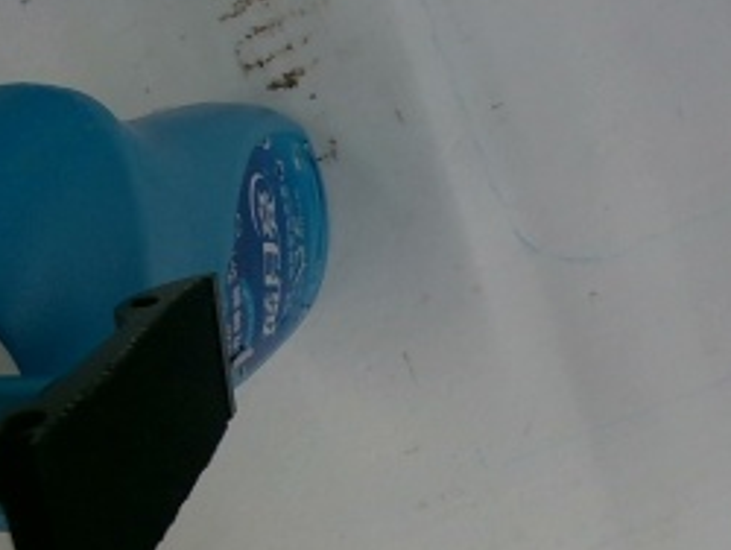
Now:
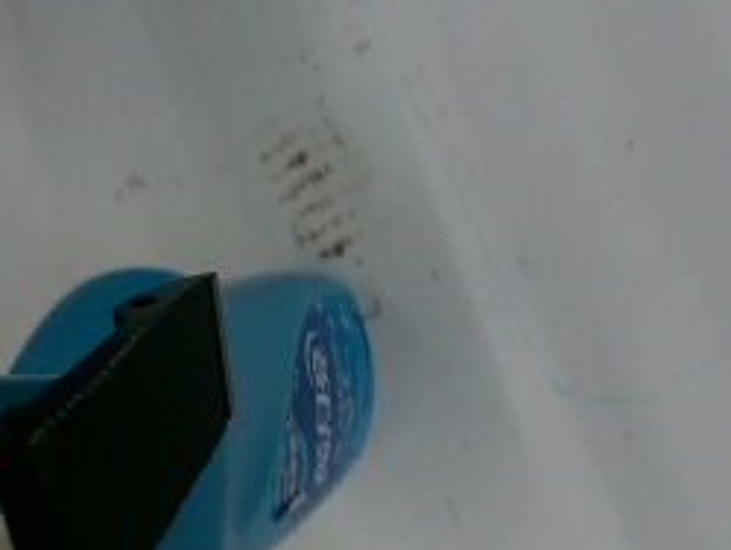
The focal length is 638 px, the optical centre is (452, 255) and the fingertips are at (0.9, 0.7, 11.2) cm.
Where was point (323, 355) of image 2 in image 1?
[270, 199]
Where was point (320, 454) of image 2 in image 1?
[268, 307]
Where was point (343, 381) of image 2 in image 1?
[294, 229]
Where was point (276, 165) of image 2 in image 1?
out of view
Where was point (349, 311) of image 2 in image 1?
[301, 151]
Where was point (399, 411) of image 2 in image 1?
[354, 262]
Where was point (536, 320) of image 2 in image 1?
[506, 171]
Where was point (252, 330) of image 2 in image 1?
[187, 170]
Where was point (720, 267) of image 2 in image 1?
[708, 125]
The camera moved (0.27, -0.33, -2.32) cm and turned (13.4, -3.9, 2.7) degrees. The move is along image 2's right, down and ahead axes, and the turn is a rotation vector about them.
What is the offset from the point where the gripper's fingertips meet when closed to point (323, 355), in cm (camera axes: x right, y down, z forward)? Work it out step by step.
Match in image 1: (270, 199)
Lens distortion: small
Without the rotation = (270, 199) rotated by (-13.4, 3.9, -2.7) degrees = (316, 356)
Parallax in x = 316 - 323 = -7 px, too small to triangulate
Depth by eye ≈ 22.1 cm
Right of the camera = (x - centre x) · depth / focal length = (323 - 452) · 22.1 / 638 = -4.5 cm
Down from the camera = (y - centre y) · depth / focal length = (355 - 255) · 22.1 / 638 = 3.5 cm
Offset = (right, down, depth) - fingertips = (-4.5, 3.5, 22.1) - (0.9, 0.7, 11.2) = (-5.4, 2.8, 10.9) cm
Would closing now pinch that exact spot? no
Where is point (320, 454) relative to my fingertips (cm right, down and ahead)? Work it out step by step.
Match in image 1: (268, 307)
Lens distortion: small, but there's too little parallax to triangulate reliably
Depth by eye ≈ 21.2 cm
Right of the camera = (x - centre x) · depth / focal length = (320 - 452) · 21.2 / 638 = -4.4 cm
Down from the camera = (y - centre y) · depth / focal length = (454 - 255) · 21.2 / 638 = 6.6 cm
Offset = (right, down, depth) - fingertips = (-4.4, 6.6, 21.2) - (0.9, 0.7, 11.2) = (-5.3, 5.9, 10.0) cm
Would closing now pinch that exact spot? no
